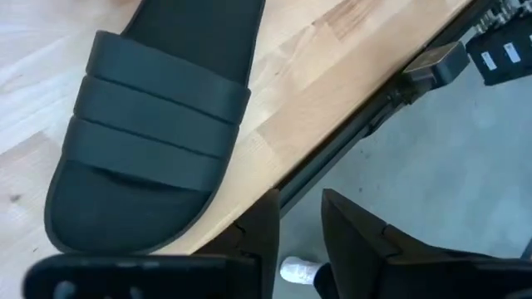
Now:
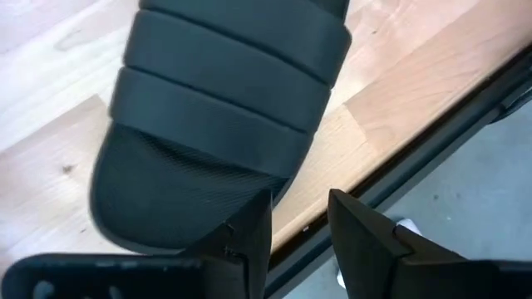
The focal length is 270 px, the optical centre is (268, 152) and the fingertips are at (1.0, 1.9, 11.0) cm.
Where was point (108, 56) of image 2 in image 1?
[49, 98]
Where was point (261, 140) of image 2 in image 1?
[187, 167]
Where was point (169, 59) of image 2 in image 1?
[113, 113]
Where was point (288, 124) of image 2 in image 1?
[207, 154]
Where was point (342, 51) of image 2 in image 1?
[241, 103]
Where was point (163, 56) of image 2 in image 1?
[107, 111]
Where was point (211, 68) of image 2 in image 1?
[147, 119]
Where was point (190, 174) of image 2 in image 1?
[134, 195]
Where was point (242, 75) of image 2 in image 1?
[170, 123]
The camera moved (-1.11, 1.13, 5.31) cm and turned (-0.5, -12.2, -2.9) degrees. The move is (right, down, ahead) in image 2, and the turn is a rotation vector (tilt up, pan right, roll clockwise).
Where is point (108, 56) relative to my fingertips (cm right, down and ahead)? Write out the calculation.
Same point in image 1: (49, 98)
Lens distortion: small
With the camera's turn undone = (49, 98) rotated by (0.5, 12.2, 2.9) degrees = (134, 94)
Shift in y = 94 - 56 = 38 px
Pixels from centre = 94 - 152 = -58 px
Depth = (focal length * move down - pixels from centre * move ahead) / shift = (270 * 1.13 - (-58) * 5.31) / 38 = (305.1 - (-307.98)) / 38 = 613.08 / 38 = 16.1 cm
Right of the camera ~ -9.7 cm
Down from the camera ~ -5.8 cm
From the fingertips = (right, down, depth) - fingertips = (-9.7, -5.8, 16.1) - (1.0, 1.9, 11.0) = (-10.7, -7.7, 5.1) cm
If I closed now, would that point be between the fingertips? no
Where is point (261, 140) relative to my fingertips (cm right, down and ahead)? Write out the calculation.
Same point in image 1: (187, 167)
Lens distortion: small
With the camera's turn undone = (187, 167) rotated by (0.5, 12.2, 2.9) degrees = (246, 162)
Shift in y = 162 - 140 = 22 px
Pixels from centre = 162 - 152 = 10 px
Depth = (focal length * move down - pixels from centre * move ahead) / shift = (270 * 1.13 - 10 * 5.31) / 22 = (305.1 - 53.1) / 22 = 252 / 22 = 11.5 cm
Right of the camera = (x - centre x) * depth / focal length = (261 - 268) * 11.5 / 270 = -0.3 cm
Down from the camera = (y - centre y) * depth / focal length = (140 - 152) * 11.5 / 270 = -0.5 cm
From the fingertips = (right, down, depth) - fingertips = (-0.3, -0.5, 11.5) - (1.0, 1.9, 11.0) = (-1.3, -2.4, 0.5) cm
If I closed now, would that point be between the fingertips? no
